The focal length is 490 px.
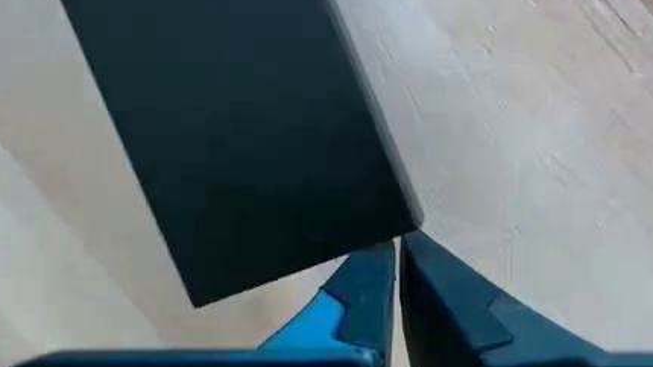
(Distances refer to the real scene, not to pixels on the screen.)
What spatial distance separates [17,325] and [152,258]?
0.199 ft

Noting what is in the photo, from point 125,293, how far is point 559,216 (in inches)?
5.59

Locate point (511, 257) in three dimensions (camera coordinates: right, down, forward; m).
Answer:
(0.055, 0.022, 0.143)

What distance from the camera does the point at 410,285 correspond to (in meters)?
0.086

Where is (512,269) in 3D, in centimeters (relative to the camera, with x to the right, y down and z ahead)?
(5.5, 2.5, 14.4)

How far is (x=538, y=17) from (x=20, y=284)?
0.192 meters

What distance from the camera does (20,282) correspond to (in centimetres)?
17.9

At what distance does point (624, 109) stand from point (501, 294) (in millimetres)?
89

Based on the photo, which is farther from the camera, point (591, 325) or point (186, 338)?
point (186, 338)

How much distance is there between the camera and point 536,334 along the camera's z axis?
0.060 m

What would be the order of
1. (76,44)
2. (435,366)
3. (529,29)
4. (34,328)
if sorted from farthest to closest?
(34,328), (76,44), (529,29), (435,366)

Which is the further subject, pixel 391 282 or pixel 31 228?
pixel 31 228

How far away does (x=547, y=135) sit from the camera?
0.136 m

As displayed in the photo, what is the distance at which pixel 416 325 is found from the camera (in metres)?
0.084

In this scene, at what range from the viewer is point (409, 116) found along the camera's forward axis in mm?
143

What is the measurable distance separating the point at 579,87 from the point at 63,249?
0.173m

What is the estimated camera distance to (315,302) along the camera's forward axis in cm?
7.1

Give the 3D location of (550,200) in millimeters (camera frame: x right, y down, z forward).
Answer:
(65, 5, 139)

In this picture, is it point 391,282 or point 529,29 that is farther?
point 529,29

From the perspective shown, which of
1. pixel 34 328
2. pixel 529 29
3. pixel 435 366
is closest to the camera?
pixel 435 366

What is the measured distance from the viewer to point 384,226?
98mm

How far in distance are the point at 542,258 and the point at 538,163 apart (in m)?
0.028

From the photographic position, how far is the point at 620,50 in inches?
5.06
